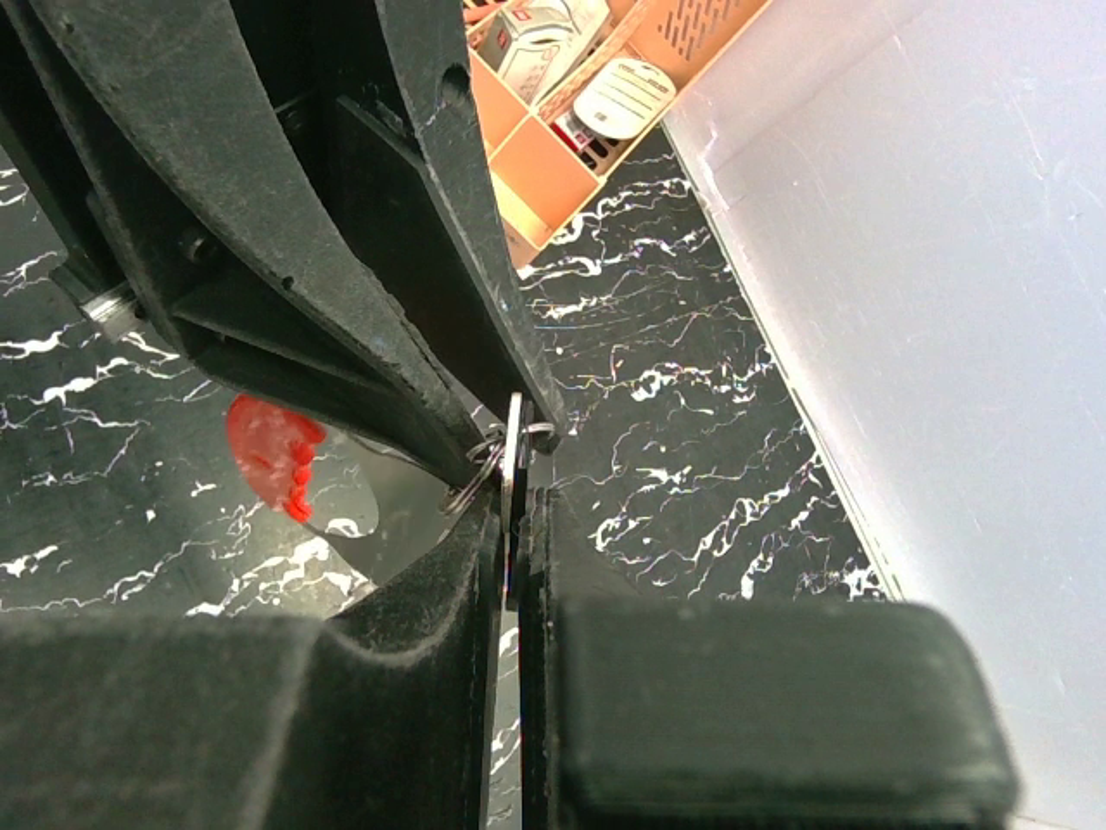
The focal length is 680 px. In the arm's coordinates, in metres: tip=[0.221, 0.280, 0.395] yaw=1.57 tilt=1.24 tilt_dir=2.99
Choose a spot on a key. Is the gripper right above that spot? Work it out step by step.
Key: pixel (514, 476)
Where the gripper would land: (298, 605)
Gap right in the image ≈ -0.008 m, after correcting for the viewing angle (in raw pixels, the point is right of the landing spot)
Gap up in the image ≈ 0.000 m
Image right, in the arm's axes = (cos(yaw), sin(yaw)) = (cos(1.57), sin(1.57)) = (0.001, 1.000)
Image up, in the arm's axes = (-sin(yaw), cos(yaw)) = (-1.000, 0.001)
Move = gap right × image right + gap up × image up = -0.008 × (0.001, 1.000) + 0.000 × (-1.000, 0.001) = (0.000, -0.008) m
Target = tip + move = (0.221, 0.280) + (0.000, -0.008) = (0.221, 0.272) m
Distance to move = √(0.000² + (-0.008)²) = 0.008 m
Lined up (within 0.02 m)? 0.008 < 0.02, so yes
